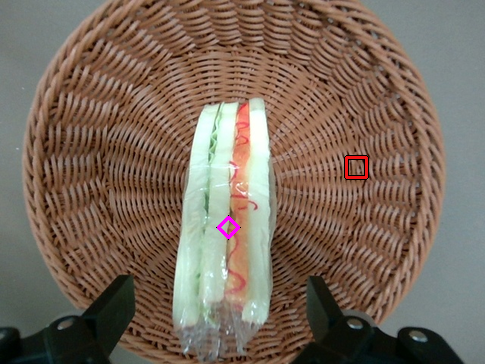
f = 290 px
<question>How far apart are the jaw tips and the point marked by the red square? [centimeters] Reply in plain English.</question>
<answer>From the fingertips, the distance to the point marked by the red square comes to 14.4 cm.</answer>
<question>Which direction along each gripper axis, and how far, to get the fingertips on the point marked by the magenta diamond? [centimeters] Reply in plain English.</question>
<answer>The arm brings its fingertips to the point marked by the magenta diamond by translating the gripper 0.4 cm to the right, 3.1 cm up and 0.2 cm back.</answer>
